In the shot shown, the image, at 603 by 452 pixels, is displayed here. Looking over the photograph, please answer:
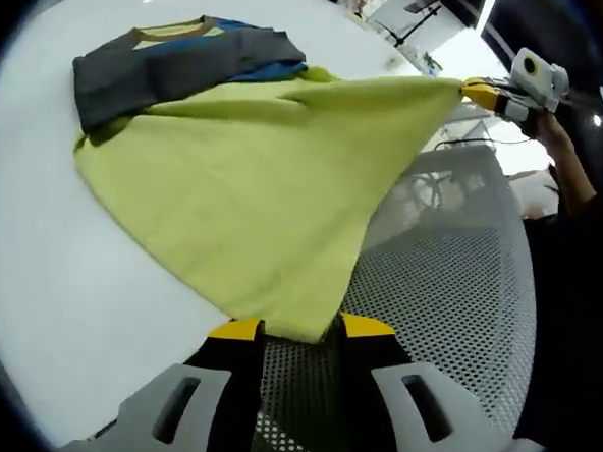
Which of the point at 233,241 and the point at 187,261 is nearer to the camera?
the point at 187,261

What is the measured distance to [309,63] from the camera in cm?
28.8

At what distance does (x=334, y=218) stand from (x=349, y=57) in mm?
474

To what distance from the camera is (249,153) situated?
17.3 centimetres

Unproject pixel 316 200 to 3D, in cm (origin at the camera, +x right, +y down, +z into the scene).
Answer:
(1.3, -2.3, 19.4)

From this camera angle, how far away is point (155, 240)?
11.6cm

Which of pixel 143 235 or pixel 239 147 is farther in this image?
pixel 239 147

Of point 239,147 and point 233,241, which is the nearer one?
point 233,241

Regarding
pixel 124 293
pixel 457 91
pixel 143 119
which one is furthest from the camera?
pixel 457 91

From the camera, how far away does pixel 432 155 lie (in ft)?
0.931

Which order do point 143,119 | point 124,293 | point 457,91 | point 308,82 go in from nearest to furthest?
point 124,293, point 143,119, point 457,91, point 308,82

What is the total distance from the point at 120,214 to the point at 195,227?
0.183 ft

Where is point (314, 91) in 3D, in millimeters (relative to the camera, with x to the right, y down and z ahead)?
(13, -139, 191)

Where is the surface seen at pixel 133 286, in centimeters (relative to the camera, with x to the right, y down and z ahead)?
(-10.4, 3.9, 10.1)

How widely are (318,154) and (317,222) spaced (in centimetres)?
7.4

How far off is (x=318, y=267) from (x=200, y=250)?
0.303ft

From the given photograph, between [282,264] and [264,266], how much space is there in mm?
15

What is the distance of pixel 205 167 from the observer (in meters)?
0.149

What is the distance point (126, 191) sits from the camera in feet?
0.364

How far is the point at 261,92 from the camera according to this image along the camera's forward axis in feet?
0.671

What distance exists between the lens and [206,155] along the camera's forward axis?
0.497ft

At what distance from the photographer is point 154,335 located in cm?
9.8

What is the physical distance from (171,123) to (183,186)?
0.203 feet
